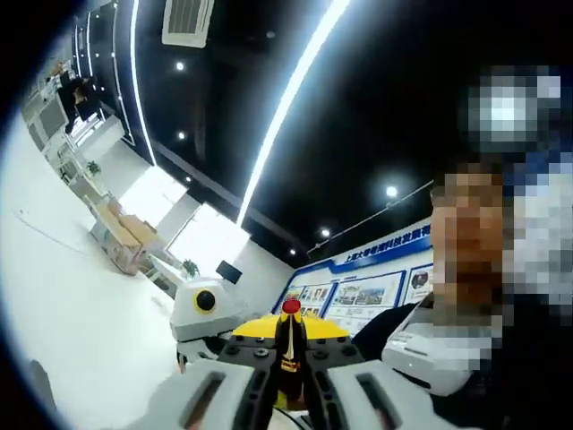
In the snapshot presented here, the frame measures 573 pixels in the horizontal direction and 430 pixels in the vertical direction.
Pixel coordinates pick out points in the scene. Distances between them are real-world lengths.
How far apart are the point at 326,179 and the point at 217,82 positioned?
215.9cm

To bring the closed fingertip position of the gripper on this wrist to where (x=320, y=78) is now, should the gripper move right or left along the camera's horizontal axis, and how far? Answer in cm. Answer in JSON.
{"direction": "right", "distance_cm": 32.7}

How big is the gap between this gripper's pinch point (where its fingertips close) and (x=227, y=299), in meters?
0.117

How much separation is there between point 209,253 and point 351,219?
11.552 ft

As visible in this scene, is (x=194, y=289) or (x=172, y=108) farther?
(x=172, y=108)

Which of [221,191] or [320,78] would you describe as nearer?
[320,78]

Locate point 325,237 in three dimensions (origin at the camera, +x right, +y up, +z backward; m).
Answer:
(0.743, -0.213, -3.829)

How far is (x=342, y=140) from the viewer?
6.719 ft

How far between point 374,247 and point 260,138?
2343 mm

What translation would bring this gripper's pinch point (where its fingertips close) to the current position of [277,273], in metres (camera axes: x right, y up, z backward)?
(-0.303, -1.204, -4.896)

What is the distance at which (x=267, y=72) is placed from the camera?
1.611 m

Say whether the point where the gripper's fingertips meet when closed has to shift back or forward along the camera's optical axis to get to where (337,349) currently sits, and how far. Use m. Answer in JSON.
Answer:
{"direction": "back", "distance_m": 0.058}

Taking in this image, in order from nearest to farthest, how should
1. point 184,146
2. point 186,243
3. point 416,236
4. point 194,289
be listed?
point 194,289
point 416,236
point 184,146
point 186,243

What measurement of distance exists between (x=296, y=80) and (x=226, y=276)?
4130mm

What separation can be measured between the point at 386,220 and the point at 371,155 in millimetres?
1086

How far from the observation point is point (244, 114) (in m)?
2.249

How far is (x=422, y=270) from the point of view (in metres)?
1.572

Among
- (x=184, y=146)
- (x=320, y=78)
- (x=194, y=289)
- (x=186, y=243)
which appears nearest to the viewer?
(x=194, y=289)

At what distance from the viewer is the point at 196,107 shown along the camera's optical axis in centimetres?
239.6

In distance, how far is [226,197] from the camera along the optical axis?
4.111 m

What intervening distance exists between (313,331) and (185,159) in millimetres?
4683

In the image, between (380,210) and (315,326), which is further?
(380,210)

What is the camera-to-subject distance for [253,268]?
4.832 m

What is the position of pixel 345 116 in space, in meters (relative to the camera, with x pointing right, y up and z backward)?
(0.625, 1.245, -1.778)

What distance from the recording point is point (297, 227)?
4012mm

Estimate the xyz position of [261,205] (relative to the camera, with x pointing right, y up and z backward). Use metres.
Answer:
(-0.579, 0.462, -3.951)

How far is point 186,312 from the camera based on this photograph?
16.2cm
